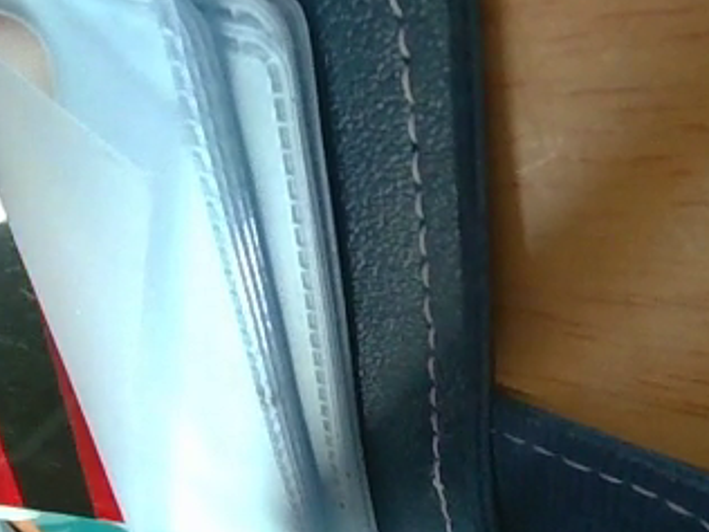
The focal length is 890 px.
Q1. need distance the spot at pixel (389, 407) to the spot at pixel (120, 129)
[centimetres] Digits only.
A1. 3.1

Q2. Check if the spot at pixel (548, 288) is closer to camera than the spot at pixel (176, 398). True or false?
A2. true

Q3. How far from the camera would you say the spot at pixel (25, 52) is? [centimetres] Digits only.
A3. 6.9

